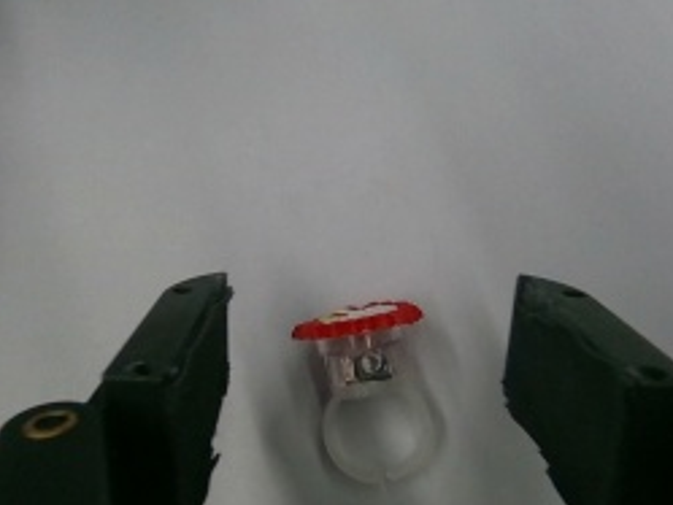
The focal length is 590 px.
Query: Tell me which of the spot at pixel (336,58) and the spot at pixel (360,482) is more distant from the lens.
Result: the spot at pixel (336,58)
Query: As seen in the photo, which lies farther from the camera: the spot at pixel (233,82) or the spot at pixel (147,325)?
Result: the spot at pixel (233,82)
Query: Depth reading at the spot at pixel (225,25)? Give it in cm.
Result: around 15cm
